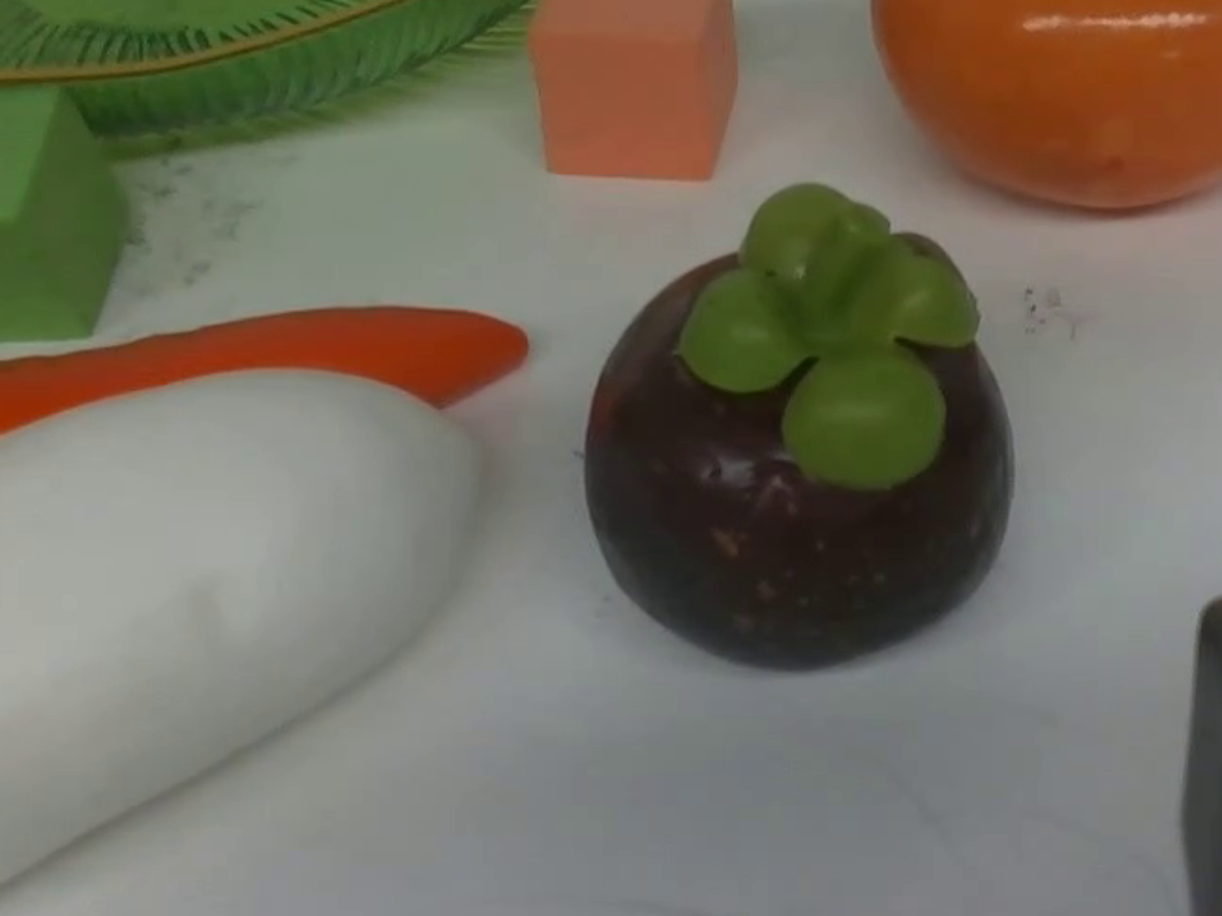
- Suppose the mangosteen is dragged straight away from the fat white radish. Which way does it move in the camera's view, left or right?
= right
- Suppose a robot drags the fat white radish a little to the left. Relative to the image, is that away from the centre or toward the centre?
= away from the centre
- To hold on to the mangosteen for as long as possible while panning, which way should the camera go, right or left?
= right
